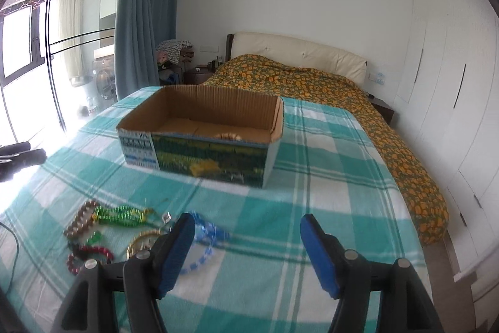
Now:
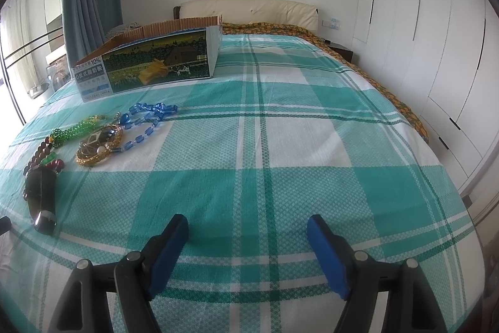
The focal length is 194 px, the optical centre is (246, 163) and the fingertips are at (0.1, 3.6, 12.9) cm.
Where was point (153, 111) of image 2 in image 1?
[205, 232]
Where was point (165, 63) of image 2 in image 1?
[219, 165]
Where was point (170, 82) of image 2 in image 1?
[220, 182]
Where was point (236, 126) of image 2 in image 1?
[279, 274]
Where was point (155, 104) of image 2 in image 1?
[206, 220]
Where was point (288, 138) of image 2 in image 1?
[316, 294]
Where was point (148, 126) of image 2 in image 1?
[201, 252]
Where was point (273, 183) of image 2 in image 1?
out of view
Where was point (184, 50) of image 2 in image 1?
[242, 160]
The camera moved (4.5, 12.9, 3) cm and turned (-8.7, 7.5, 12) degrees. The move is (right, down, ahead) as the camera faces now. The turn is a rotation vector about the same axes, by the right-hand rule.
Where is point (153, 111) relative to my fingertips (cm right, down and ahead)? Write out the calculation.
Match in image 1: (205, 232)
Lens distortion: too large to triangulate
Estimated depth ≈ 21.3 cm
Right of the camera ≈ -11.4 cm
Down from the camera ≈ -6.4 cm
From the fingertips = (right, down, depth) - fingertips = (-11.4, -6.4, 21.3) - (0.1, 3.6, 12.9) = (-11.5, -10.0, 8.4) cm
Would closing now pinch that exact spot? no
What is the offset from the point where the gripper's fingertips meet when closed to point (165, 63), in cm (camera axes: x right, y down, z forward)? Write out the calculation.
Match in image 1: (219, 165)
Lens distortion: too large to triangulate
Estimated depth ≈ 25.5 cm
Right of the camera ≈ -12.7 cm
Down from the camera ≈ -15.6 cm
From the fingertips = (right, down, depth) - fingertips = (-12.7, -15.6, 25.5) - (0.1, 3.6, 12.9) = (-12.8, -19.2, 12.6) cm
Would closing now pinch that exact spot? no
